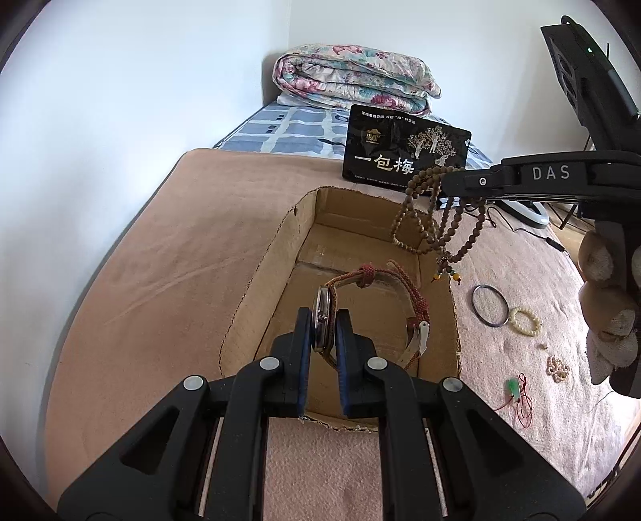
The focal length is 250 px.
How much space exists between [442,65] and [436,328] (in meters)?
1.623

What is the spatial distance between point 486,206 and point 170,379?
64.2 centimetres

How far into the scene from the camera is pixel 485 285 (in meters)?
0.300

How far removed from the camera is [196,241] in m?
0.302

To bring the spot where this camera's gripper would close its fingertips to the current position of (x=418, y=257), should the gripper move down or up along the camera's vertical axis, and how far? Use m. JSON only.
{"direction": "up", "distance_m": 0.029}

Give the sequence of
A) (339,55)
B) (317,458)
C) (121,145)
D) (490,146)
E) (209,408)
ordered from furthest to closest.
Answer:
(490,146), (339,55), (121,145), (317,458), (209,408)

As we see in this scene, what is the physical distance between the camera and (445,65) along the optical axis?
105.3 centimetres

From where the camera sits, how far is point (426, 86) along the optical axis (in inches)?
31.79

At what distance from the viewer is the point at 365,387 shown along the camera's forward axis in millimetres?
67

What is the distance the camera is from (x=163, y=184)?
0.386 m

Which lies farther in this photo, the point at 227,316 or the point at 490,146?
the point at 490,146

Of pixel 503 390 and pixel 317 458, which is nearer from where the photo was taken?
pixel 317 458

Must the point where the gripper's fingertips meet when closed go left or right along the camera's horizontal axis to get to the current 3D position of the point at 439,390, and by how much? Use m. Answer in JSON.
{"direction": "right", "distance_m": 0.037}

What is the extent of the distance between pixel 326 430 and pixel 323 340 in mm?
131

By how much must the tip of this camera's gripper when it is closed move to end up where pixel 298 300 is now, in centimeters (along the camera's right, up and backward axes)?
(-2.4, -1.5, -12.7)

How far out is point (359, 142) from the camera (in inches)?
15.76

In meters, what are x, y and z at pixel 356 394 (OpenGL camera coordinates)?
(0.011, -0.042, -0.064)

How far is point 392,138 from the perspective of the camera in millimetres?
391

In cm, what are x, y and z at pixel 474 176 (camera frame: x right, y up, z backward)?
(10.1, 5.0, -13.4)

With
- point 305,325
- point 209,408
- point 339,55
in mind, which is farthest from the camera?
point 339,55

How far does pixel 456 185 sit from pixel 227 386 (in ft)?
0.579

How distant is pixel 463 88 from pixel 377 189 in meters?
1.423

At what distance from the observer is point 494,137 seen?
132.4 cm

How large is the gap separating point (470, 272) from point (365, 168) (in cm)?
25.7

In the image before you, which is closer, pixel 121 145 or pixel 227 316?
pixel 227 316

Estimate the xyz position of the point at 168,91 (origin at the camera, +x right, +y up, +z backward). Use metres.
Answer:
(-0.293, 0.308, -0.330)

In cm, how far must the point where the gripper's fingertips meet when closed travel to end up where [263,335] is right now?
11.4
